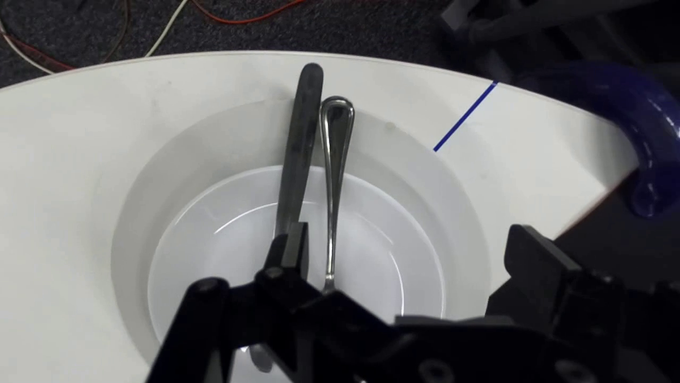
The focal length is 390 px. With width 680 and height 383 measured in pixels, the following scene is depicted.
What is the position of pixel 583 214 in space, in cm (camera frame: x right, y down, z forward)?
(16.0, 1.4, 25.6)

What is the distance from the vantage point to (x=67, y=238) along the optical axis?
27.0cm

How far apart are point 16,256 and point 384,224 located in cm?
25.9

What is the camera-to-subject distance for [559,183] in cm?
25.0

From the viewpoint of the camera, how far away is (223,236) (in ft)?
0.828

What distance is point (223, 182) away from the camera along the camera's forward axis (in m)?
0.232

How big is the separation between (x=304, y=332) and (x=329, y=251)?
6.04 inches

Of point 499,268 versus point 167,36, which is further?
point 167,36

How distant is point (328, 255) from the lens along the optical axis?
250 mm

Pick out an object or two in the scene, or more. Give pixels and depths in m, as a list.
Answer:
- knife [299, 149]: 0.213 m
- fork [336, 127]: 0.213 m

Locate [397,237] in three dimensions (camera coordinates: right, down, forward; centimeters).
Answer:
(3.6, 2.8, 24.3)

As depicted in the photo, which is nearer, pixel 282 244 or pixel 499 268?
pixel 282 244

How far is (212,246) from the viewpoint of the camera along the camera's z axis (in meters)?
0.253

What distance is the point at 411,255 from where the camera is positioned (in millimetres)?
245

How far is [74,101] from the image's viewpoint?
0.798 feet

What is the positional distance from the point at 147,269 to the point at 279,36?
0.806m

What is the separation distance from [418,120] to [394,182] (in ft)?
0.143

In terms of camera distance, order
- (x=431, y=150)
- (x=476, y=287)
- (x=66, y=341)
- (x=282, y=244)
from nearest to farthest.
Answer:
1. (x=282, y=244)
2. (x=431, y=150)
3. (x=476, y=287)
4. (x=66, y=341)
